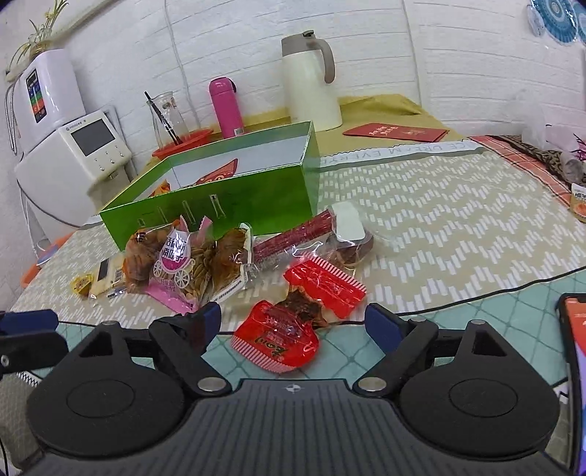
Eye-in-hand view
<question>How far is the surface at 142,54 from where the picture was taken? Answer in cm. Round it. Answer in JSON.</question>
<answer>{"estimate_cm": 62}</answer>
<question>If you stretched a string from the surface at 274,340 straight to the surface at 142,54, how long would it be? Answer in cm. Round it. Answer in JSON.</question>
<answer>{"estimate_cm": 92}</answer>
<question>Depth comparison between the surface at 330,173 and the surface at 295,371: which is farther? Answer in JSON.</question>
<answer>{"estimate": "surface at 330,173"}</answer>
<question>From the camera, how far is the surface at 274,340? Answer in cm. Round it. Answer in JSON.</question>
<answer>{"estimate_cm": 15}</answer>
<question>Which is nearer to the camera, would you say: the surface at 252,76 or the surface at 473,240? Answer in JSON.</question>
<answer>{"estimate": "surface at 473,240"}</answer>
<question>What distance is the surface at 175,127 from the camera at? Answer in cm. Round it. Answer in JSON.</question>
<answer>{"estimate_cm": 65}</answer>
<question>Work out how far the surface at 252,76 is from the surface at 330,173. Answer in cm. Round it. Answer in JSON.</question>
<answer>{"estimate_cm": 50}</answer>
<question>how far apart the surface at 175,127 and the surface at 473,240
Answer in cm. Round it. Answer in JSON.</question>
<answer>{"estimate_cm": 73}</answer>
